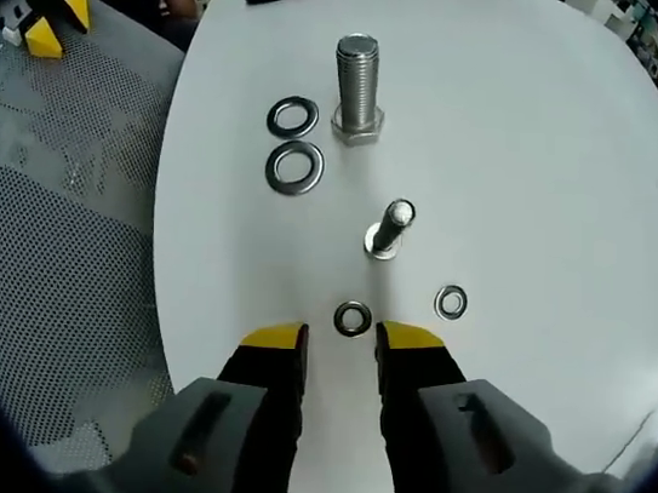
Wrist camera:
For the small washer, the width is 20 mm.
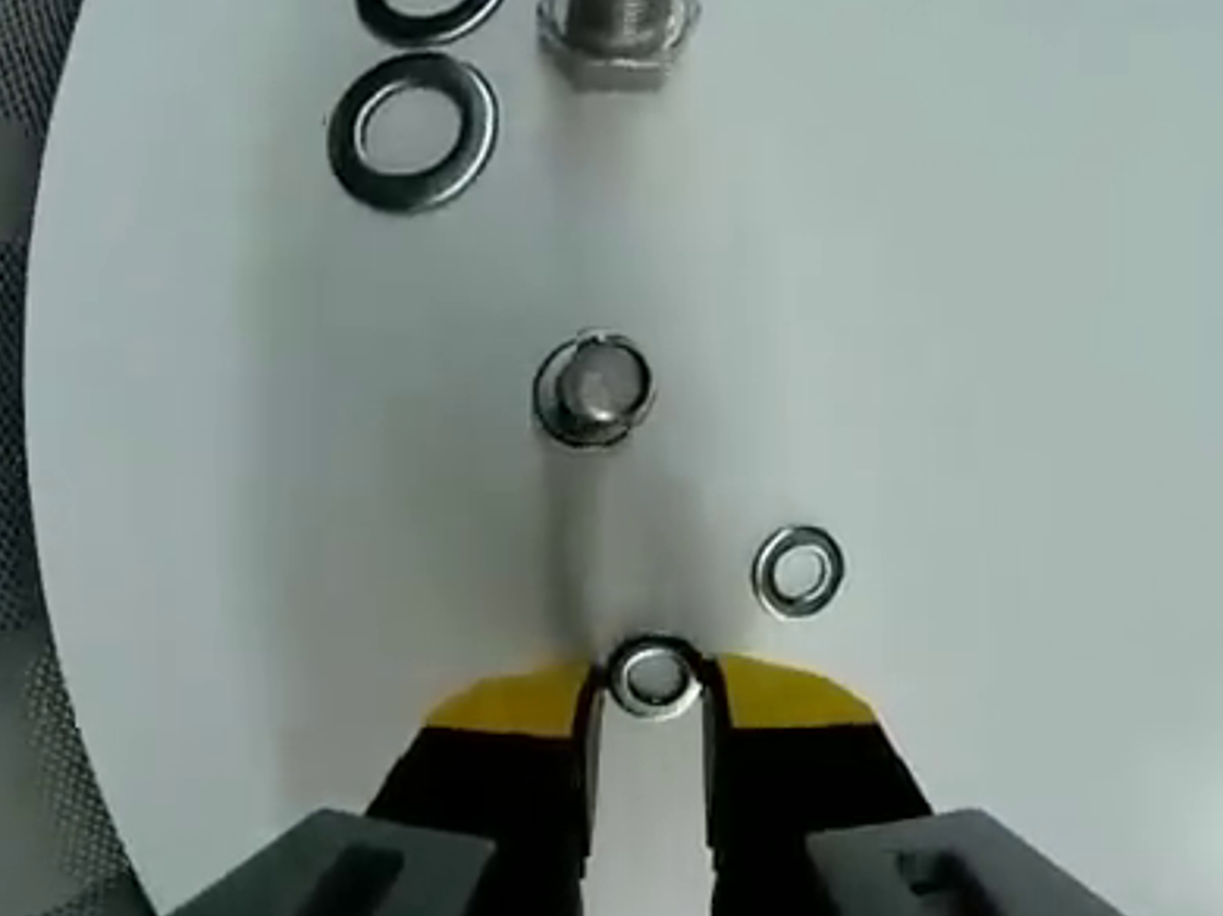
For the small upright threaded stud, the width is 23 mm.
